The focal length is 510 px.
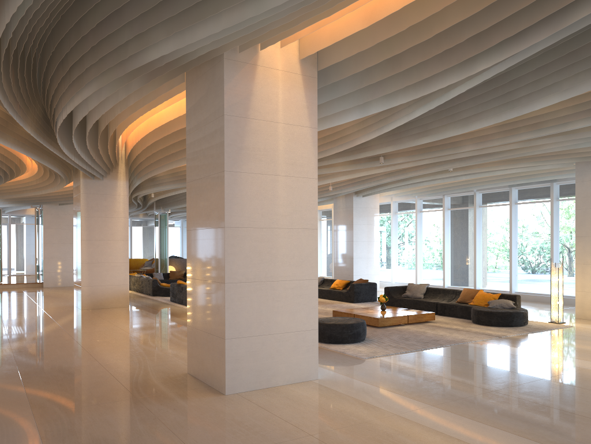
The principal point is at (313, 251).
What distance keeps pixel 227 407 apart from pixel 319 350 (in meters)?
3.09

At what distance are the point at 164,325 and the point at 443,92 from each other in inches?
293

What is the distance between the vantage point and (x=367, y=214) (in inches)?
754

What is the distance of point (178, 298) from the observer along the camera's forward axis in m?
15.0

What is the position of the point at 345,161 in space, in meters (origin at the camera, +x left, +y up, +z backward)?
(-0.76, 2.12, -12.08)

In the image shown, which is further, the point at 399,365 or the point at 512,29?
the point at 399,365

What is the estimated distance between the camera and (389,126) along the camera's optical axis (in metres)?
8.13

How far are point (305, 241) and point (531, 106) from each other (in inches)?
145

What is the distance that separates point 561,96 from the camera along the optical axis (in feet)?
21.4

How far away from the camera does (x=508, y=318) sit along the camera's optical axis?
1038 cm

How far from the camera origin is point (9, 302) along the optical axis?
1569cm

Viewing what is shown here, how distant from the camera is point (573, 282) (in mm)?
14556

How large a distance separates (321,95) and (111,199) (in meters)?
9.04

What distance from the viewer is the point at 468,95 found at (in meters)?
7.56

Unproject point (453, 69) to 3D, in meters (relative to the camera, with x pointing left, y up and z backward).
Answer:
(-1.59, 2.07, -5.80)

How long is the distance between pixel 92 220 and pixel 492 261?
40.5ft

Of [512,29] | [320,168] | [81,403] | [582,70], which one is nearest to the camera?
[512,29]

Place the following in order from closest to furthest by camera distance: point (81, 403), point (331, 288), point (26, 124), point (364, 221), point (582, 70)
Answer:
point (81, 403)
point (582, 70)
point (26, 124)
point (331, 288)
point (364, 221)

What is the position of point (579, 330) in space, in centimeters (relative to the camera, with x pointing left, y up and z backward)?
(-524, -155, -1009)

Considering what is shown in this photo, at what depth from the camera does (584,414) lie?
198 inches

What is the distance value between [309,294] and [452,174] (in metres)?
8.31

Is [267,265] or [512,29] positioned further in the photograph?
[267,265]

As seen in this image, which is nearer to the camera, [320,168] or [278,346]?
[278,346]
